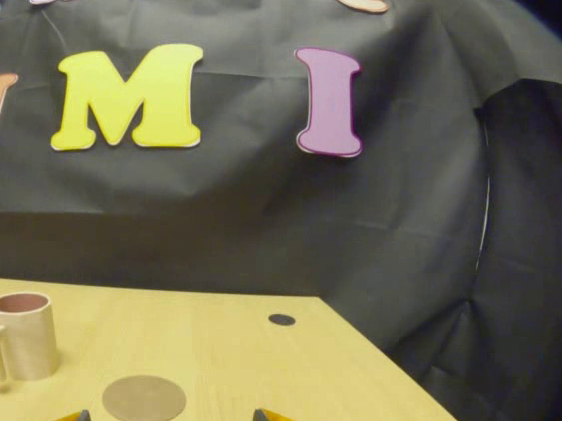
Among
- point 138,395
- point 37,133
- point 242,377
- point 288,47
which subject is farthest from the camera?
point 288,47

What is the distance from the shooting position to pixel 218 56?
2.219 ft

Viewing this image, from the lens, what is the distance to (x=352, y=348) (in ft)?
1.60

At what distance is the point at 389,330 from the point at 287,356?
41.4 centimetres

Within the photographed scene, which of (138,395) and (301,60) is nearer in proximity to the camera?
(138,395)

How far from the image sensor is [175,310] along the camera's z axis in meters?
0.55

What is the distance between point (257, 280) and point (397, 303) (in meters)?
0.36

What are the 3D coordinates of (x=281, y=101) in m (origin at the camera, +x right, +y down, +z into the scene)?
(0.018, -0.272, 0.673)

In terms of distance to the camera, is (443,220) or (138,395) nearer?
(138,395)

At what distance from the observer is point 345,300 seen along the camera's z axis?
72.0 centimetres

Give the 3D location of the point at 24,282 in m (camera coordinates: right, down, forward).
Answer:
(-0.590, 0.170, 0.550)

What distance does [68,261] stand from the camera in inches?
23.42

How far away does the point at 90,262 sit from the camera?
0.61m

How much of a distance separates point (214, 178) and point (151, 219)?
0.17 metres

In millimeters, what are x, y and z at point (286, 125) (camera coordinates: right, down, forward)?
(23, -208, 673)

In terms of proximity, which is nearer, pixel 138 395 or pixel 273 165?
pixel 138 395

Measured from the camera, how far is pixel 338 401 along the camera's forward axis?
0.33m

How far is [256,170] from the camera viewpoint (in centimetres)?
67.3

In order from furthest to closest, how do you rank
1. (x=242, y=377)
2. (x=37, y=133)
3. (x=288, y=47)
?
(x=288, y=47), (x=37, y=133), (x=242, y=377)

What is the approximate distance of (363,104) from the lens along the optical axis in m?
0.69

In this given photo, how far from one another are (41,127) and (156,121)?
28.4 cm

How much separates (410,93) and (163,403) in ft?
2.88

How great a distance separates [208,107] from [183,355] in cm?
56.4
